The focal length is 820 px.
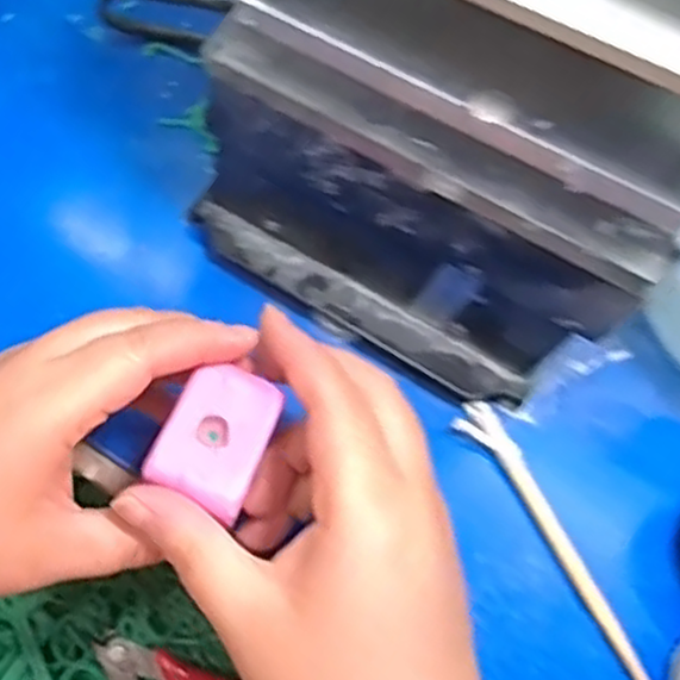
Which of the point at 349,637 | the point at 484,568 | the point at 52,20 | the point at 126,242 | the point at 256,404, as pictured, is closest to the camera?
the point at 349,637

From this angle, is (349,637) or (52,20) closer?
(349,637)

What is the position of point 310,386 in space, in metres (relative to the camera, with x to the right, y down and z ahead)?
(-0.011, 0.013, 0.260)

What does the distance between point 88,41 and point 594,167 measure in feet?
0.917

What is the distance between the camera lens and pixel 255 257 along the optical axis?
353mm

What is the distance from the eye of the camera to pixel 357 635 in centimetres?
24.2

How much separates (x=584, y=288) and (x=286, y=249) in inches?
4.87

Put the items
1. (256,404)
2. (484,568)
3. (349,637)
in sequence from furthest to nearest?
(484,568) > (256,404) > (349,637)

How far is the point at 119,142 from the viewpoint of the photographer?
1.289ft

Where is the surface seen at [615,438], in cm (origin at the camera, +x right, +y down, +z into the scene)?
(10.4, 3.5, 37.4)

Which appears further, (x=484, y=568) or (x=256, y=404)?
(x=484, y=568)

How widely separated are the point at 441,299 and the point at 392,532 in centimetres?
11.8

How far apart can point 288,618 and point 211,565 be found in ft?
0.083

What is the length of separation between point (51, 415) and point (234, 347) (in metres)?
0.065

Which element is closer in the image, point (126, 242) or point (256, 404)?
point (256, 404)

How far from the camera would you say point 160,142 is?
39.2 centimetres

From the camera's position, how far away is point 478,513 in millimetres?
348

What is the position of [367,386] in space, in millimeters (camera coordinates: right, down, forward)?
(6, 13, 273)

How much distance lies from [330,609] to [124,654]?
0.209 m

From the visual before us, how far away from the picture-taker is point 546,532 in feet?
1.154

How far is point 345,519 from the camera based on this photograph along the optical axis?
0.243 meters

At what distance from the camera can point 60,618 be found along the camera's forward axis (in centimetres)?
41.7

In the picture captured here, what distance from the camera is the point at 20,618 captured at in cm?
41.0
